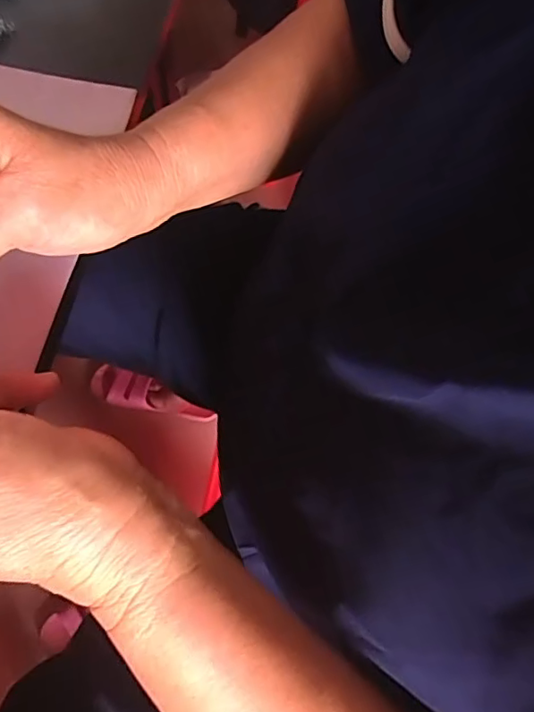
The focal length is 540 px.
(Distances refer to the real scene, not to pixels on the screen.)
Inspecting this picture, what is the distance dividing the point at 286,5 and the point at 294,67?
37.65 inches

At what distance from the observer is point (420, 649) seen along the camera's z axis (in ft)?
0.67

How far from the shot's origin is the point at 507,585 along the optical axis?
6.96 inches

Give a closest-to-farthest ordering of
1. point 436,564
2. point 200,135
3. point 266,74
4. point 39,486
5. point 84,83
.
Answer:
point 39,486 → point 436,564 → point 200,135 → point 266,74 → point 84,83

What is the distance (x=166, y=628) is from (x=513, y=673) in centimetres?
10.4

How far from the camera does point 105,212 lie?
0.705ft

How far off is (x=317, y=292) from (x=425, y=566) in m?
0.12

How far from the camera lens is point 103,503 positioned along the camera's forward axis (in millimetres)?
180

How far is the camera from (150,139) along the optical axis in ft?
0.78

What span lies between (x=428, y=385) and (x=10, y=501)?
0.454ft

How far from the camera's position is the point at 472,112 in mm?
197

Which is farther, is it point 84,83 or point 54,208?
point 84,83

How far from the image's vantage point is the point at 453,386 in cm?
18.0

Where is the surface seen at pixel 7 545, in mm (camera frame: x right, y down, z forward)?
(-82, 58, 169)

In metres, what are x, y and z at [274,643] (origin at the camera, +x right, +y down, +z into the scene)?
(0.000, 0.100, 0.208)

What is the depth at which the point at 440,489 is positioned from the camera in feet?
0.63

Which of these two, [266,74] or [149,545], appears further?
[266,74]

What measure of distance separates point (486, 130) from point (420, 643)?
178 millimetres

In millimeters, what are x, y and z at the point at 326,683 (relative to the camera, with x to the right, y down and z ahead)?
(19, 116, 216)

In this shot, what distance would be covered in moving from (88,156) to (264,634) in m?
0.19

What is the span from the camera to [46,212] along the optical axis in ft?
0.63

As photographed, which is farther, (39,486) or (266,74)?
(266,74)

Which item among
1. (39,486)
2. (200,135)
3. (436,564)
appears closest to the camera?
(39,486)
